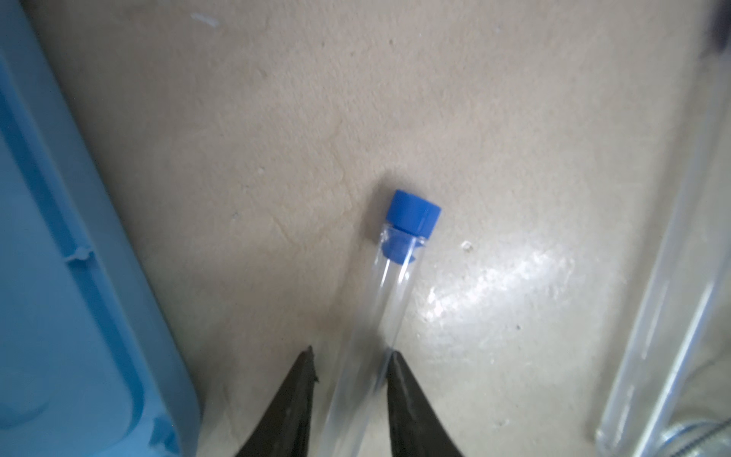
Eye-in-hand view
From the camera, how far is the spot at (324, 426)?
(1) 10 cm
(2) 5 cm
1
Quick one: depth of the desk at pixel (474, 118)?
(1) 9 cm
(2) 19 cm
1
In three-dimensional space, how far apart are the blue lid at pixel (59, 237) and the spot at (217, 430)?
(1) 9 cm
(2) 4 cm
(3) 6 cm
1
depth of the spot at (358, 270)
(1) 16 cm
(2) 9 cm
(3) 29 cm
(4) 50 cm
2
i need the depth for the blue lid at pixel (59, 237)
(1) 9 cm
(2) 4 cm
1
